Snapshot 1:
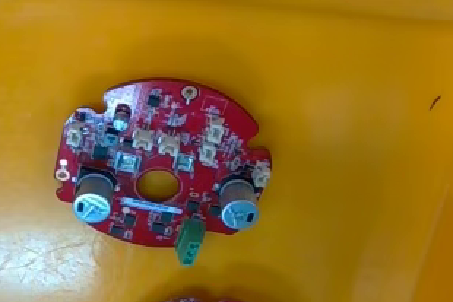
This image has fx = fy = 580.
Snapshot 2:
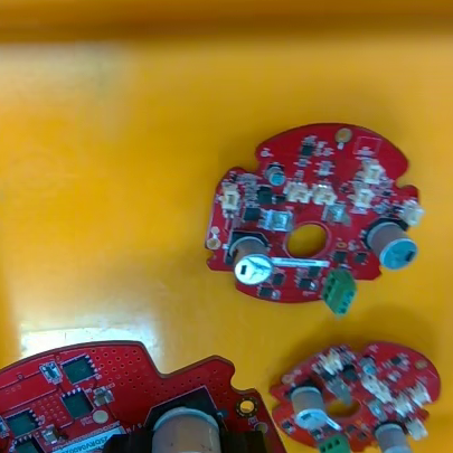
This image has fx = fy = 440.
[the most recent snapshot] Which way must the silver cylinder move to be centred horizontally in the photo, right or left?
left
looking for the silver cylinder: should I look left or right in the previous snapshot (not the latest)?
left
